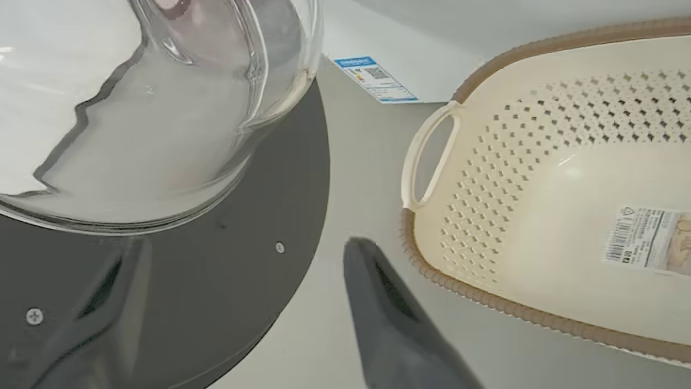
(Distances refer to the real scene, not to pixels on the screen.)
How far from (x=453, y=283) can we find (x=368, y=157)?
14.20 inches

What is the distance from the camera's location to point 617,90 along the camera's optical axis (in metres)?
0.481

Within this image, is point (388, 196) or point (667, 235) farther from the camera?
point (388, 196)

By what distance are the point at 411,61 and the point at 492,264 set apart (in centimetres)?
24.2

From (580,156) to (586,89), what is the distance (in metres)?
0.088

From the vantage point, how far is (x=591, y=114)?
20.50 inches

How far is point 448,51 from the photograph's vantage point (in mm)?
553

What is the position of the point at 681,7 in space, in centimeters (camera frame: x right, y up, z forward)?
(22.9, 12.9, 39.6)

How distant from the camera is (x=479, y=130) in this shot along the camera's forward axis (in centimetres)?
52.1

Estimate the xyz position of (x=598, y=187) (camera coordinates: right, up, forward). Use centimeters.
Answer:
(23.8, 0.6, 53.8)

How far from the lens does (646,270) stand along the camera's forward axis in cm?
47.8

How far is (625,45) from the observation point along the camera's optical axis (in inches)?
16.99

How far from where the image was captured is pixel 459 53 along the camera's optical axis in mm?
550

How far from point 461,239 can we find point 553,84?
0.532 feet

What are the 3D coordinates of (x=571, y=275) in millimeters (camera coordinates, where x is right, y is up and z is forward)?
(206, -77, 513)

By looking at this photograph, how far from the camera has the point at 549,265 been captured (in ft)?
1.739

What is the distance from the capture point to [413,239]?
462mm

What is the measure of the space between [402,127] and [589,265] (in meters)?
0.314

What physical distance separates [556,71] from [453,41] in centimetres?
10.1
